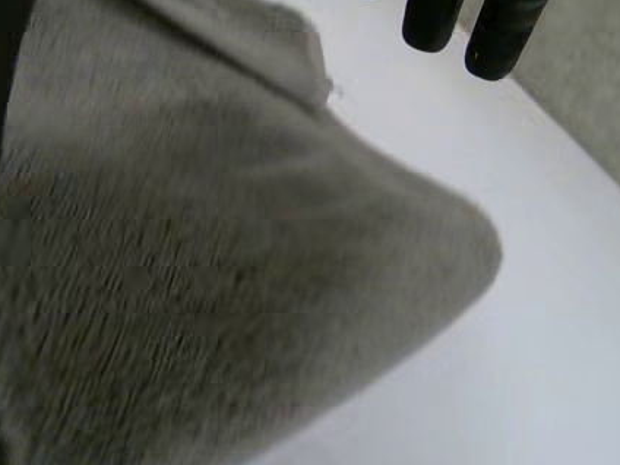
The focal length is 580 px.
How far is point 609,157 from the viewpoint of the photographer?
0.62 metres

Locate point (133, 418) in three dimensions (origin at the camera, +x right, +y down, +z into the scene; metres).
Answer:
(-0.049, 0.052, 0.162)

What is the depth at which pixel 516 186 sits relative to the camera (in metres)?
0.45

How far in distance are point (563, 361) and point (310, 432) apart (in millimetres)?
183

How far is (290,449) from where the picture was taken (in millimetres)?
186

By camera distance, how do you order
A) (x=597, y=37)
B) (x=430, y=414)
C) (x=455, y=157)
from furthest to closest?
(x=597, y=37) → (x=455, y=157) → (x=430, y=414)

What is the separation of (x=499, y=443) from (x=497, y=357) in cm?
4.8

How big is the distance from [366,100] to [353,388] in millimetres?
229

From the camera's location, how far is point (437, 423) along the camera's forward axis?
234 mm

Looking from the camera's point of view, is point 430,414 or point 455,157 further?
point 455,157

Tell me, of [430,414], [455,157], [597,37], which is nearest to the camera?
[430,414]

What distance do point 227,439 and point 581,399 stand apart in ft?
0.69

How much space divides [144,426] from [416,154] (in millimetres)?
270

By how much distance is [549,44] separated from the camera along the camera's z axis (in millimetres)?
633

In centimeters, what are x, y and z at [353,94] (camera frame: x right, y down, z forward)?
(2.9, -9.3, 38.5)

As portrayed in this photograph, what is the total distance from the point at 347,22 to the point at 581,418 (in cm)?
32.2

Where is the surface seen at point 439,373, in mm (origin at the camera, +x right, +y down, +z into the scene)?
(54, 59, 253)

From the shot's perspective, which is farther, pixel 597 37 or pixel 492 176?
pixel 597 37

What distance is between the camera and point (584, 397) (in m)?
0.31

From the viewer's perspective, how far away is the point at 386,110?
15.78 inches

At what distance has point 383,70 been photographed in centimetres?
44.0

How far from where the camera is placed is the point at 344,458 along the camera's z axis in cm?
19.7
